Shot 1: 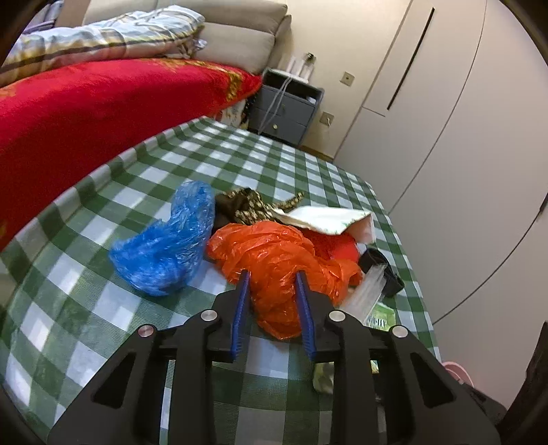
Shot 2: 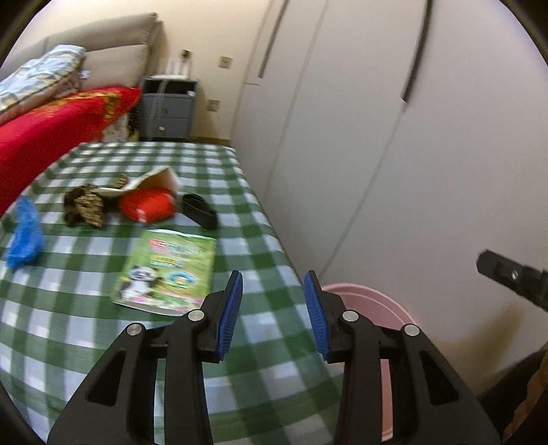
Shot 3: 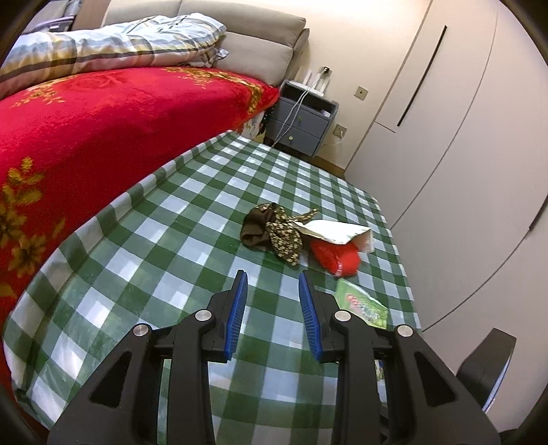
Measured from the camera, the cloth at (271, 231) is 10 inches away.
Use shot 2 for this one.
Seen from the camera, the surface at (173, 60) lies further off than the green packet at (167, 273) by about 31 inches.
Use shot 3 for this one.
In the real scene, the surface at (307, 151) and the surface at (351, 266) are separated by 40 inches, point to point.
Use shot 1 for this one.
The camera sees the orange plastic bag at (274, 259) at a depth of 5 inches.
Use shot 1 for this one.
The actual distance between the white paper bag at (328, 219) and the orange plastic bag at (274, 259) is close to 4 inches.
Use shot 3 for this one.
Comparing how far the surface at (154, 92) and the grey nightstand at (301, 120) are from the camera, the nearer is the surface at (154, 92).
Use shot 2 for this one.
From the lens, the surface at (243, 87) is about 49 inches away.
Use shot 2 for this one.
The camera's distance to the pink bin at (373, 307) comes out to 12 inches.
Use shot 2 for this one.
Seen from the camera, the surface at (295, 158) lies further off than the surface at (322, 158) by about 5 inches.
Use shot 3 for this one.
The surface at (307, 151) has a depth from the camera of 46 inches.
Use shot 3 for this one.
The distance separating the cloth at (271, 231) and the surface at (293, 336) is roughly 5 inches.
